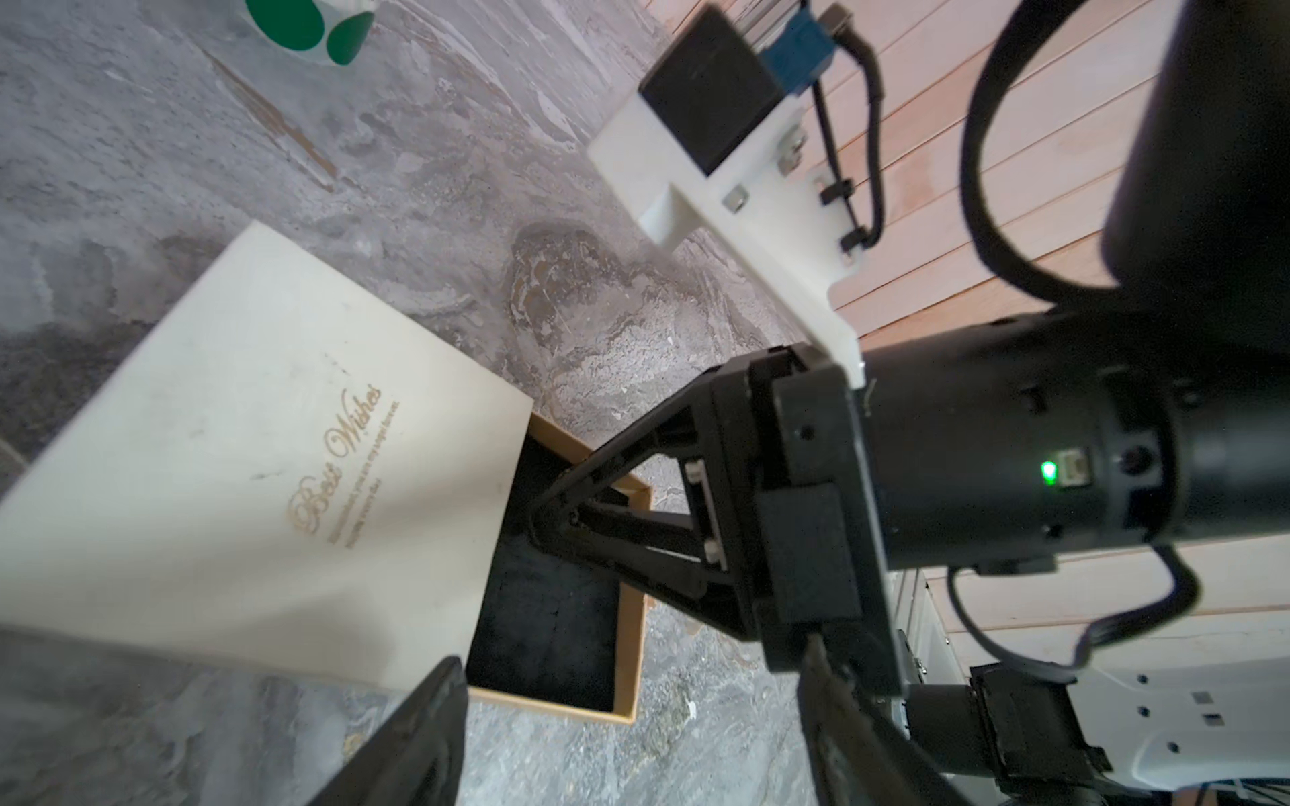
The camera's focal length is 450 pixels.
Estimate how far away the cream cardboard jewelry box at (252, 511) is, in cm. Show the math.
Real span ≈ 9.2 cm
Edge pixels: (212, 661), (320, 261)
Span in the image = √((320 − 212)² + (661 − 261)²) = 414 px
Distance = focal length × real span ÷ span in the image = 450 × 9.2 ÷ 414 = 10.0 cm
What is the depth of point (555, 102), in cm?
30.7
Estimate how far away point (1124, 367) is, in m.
0.084
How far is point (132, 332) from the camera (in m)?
0.119
